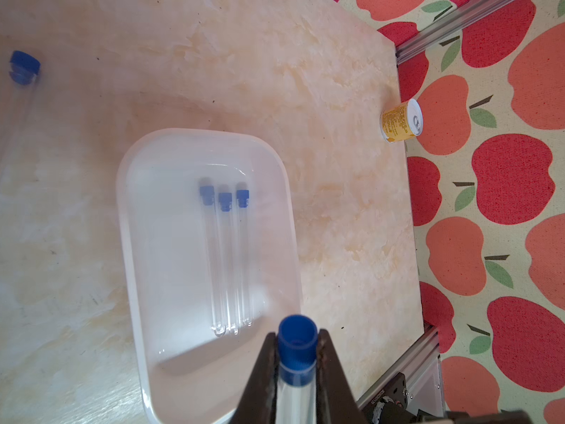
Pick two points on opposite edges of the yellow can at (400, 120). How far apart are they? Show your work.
Real span ~ 7.0 cm
Edge pixels: (395, 107), (408, 138)
Span in the image = sqrt((408 - 395)**2 + (138 - 107)**2) = 34 px
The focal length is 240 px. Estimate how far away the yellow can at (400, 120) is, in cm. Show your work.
Depth = focal length * real span / span in the image = 240 * 7.0 / 34 = 49.4 cm
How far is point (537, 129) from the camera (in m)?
0.490
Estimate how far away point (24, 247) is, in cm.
18.7
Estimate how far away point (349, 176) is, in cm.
45.8
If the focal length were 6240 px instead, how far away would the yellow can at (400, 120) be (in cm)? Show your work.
Depth = focal length * real span / span in the image = 6240 * 7.0 / 34 = 1284.7 cm
